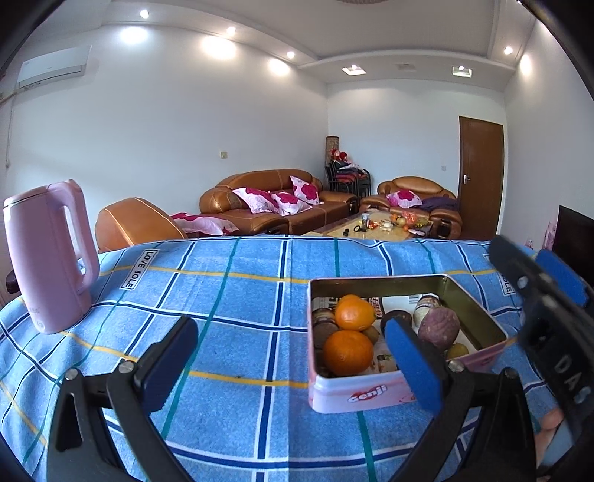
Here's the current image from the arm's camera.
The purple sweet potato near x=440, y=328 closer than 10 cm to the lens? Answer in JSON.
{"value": false}
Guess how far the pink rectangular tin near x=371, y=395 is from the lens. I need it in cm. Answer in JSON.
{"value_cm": 14}
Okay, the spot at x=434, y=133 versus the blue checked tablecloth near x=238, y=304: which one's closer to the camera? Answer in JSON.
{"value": "blue checked tablecloth near x=238, y=304"}
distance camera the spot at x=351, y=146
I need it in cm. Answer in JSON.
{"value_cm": 395}
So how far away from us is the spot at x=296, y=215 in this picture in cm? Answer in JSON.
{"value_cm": 237}
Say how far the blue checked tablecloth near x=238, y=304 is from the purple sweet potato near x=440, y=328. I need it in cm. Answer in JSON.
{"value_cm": 24}
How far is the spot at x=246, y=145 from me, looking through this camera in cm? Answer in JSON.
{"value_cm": 272}
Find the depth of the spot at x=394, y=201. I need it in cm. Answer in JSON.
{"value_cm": 303}
